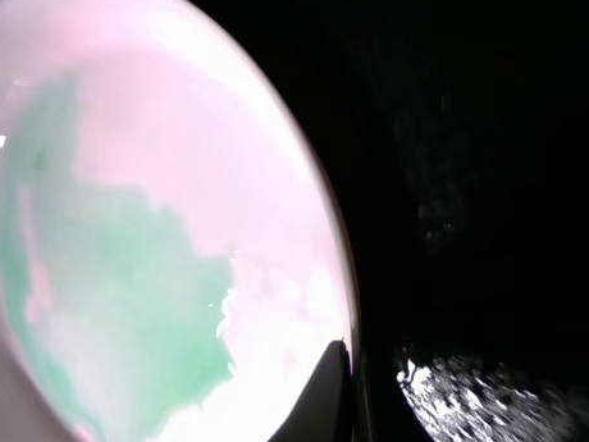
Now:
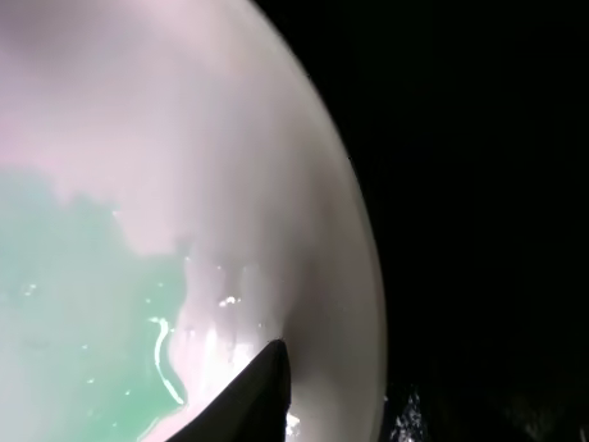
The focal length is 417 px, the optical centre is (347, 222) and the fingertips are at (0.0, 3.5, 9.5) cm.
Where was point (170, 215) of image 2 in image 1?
[223, 228]
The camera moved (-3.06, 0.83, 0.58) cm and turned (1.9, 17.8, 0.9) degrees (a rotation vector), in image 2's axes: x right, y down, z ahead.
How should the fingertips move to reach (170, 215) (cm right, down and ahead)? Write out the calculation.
In image 1: (223, 228)
Lens distortion: small
Without the rotation = (223, 228) rotated by (-1.9, -17.8, -0.9) degrees = (62, 247)
Shift in x = 62 - 170 = -108 px
Pixels from centre = 62 - 347 = -285 px
Depth = (focal length · move right - pixels from centre · move ahead) / shift = (417 · (-3.06) - (-285) · 0.58) / (-108) = (-1276.02 - (-165.3)) / (-108) = -1110.72 / (-108) = 10.3 cm
Right of the camera = (x - centre x) · depth / focal length = (170 - 347) · 10.3 / 417 = -4.4 cm
Down from the camera = (y - centre y) · depth / focal length = (215 - 222) · 10.3 / 417 = -0.2 cm
Offset = (right, down, depth) - fingertips = (-4.4, -0.2, 10.3) - (0.0, 3.5, 9.5) = (-4.4, -3.7, 0.8) cm
Is that point where the fingertips would close? no
